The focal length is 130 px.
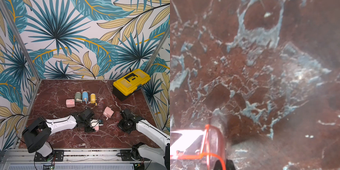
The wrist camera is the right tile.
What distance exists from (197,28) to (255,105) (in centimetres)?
6.1

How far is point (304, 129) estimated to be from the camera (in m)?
0.10

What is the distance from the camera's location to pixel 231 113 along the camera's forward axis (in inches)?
3.87

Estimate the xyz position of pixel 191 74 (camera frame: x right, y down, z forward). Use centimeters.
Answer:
(-4.5, -0.7, 8.7)

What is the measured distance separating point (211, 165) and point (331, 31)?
0.413ft

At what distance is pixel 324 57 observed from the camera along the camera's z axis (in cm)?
9.1

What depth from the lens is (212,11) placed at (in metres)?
0.08

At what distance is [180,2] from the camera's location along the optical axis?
7.4 cm

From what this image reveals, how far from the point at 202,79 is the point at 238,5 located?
0.157 feet

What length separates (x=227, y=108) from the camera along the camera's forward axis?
9.7 cm

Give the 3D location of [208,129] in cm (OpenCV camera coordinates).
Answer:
(-3.8, 3.3, 10.1)

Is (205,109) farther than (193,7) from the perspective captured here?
Yes

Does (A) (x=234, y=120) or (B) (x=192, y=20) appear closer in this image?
(B) (x=192, y=20)

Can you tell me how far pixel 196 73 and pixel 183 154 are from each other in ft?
0.24

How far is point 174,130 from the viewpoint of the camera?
0.10 meters

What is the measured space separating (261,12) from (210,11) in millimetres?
29

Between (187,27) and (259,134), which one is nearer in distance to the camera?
(187,27)

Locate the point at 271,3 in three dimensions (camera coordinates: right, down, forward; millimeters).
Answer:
(8, -42, 80)

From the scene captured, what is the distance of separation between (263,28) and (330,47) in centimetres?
4.0

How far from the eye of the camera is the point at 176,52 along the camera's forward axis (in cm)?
8.2

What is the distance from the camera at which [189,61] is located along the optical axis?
8.5cm
